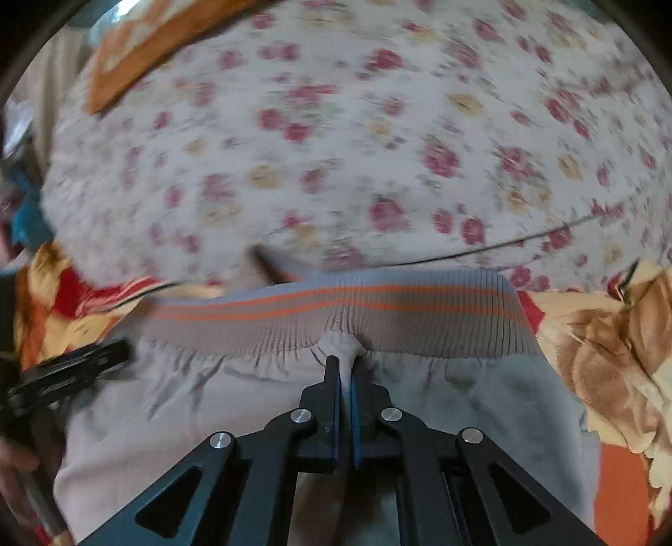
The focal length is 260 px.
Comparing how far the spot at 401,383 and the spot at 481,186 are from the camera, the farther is the spot at 481,186.
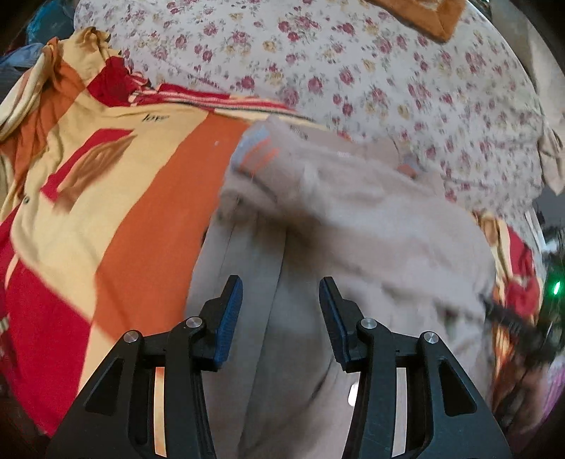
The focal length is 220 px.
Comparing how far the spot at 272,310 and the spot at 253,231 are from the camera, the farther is the spot at 253,231.
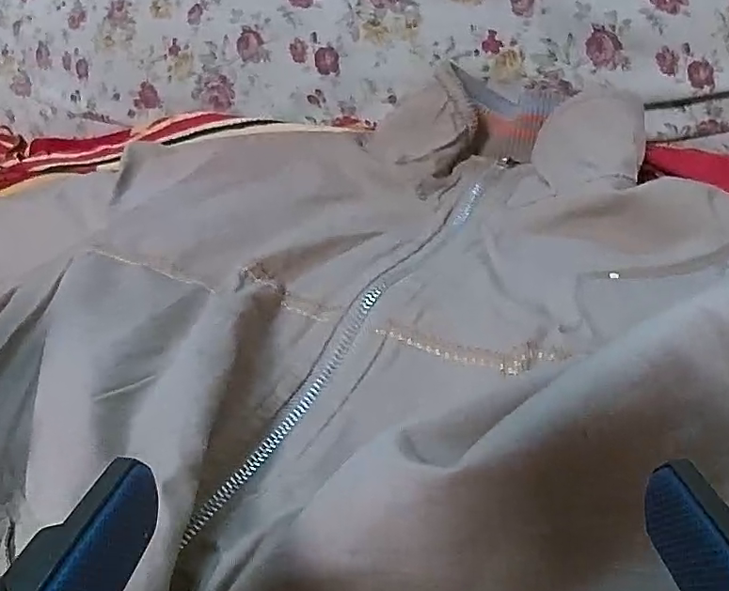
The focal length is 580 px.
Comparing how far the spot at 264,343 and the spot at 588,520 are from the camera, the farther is the spot at 264,343.
